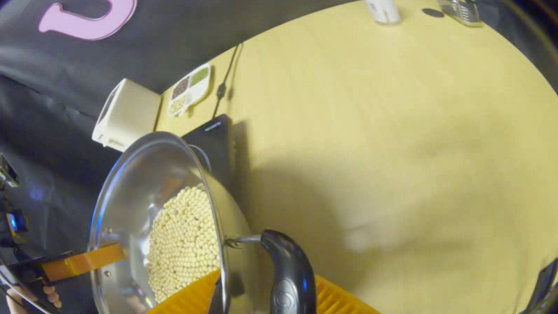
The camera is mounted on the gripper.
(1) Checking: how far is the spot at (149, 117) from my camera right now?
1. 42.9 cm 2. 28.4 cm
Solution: 1
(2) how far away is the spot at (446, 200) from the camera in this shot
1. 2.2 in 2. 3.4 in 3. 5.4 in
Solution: 3
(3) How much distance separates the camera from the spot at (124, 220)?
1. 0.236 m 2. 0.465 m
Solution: 1
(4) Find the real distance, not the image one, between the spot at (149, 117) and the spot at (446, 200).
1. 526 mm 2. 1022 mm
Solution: 1
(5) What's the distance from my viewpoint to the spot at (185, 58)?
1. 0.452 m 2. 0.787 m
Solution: 1
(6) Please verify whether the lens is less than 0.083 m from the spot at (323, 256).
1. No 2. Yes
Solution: 1
